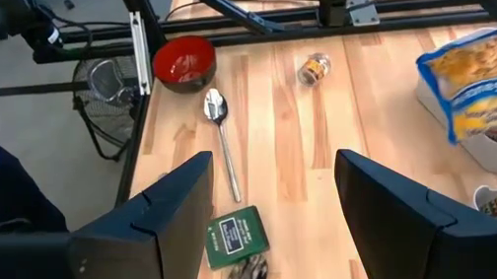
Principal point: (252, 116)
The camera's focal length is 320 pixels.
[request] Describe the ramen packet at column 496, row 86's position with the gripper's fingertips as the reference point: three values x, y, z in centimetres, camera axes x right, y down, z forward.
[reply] 29.5, -5.2, 28.6
